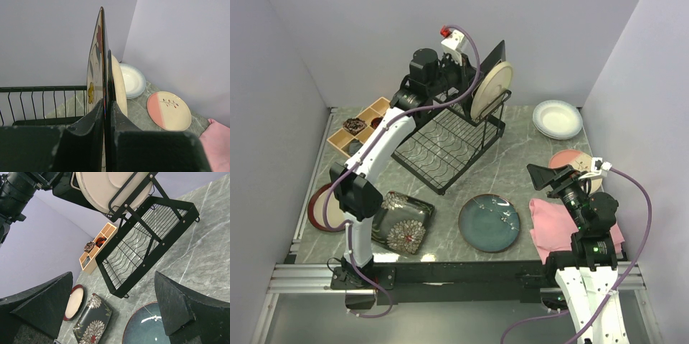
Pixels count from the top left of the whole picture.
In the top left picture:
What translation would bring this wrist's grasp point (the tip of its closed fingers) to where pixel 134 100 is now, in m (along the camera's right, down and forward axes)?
(0.098, 0.047, 0.507)

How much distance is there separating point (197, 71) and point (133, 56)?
0.325 m

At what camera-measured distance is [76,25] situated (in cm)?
42.5

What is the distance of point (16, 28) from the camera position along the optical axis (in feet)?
0.988

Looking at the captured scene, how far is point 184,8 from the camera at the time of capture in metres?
0.502

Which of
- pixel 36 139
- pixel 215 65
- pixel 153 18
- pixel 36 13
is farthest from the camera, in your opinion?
pixel 153 18

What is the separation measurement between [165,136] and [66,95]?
0.604 metres

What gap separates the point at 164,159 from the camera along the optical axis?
0.031 metres

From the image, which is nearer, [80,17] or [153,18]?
[80,17]

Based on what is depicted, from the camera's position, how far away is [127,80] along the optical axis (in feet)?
2.293

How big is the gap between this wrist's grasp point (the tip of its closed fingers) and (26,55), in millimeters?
316

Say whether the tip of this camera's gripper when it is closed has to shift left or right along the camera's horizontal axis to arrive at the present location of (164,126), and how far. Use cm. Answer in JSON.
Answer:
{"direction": "right", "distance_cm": 21.8}

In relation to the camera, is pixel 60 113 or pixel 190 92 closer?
pixel 60 113

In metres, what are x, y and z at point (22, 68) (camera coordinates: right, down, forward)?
(-0.243, -0.049, 0.366)

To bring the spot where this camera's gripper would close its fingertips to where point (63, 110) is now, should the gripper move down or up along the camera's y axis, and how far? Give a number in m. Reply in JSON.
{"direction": "down", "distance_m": 0.077}

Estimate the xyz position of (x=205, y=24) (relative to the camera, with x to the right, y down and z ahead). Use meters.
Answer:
(0.319, -0.221, 0.488)

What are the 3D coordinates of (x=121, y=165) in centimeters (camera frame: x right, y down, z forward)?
(0.2, 1.7, 3.0)

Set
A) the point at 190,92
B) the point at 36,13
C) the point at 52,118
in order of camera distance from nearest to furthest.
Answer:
1. the point at 36,13
2. the point at 52,118
3. the point at 190,92

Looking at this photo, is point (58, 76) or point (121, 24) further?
point (121, 24)

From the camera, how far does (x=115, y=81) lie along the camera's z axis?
157 mm

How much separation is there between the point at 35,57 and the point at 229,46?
24.48 inches

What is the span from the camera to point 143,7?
0.588m

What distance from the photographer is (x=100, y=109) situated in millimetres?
112

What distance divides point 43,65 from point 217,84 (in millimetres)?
654

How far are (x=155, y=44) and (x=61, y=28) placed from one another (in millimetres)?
426

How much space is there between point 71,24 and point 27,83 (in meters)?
0.216

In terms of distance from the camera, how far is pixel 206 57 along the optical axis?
1.778 ft
